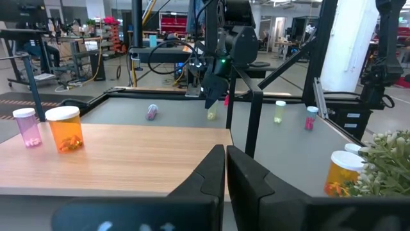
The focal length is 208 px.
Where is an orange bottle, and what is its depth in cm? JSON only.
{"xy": [66, 128], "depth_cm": 33.7}
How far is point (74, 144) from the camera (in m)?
0.356
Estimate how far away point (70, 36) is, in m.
3.061
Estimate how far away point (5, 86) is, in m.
3.069
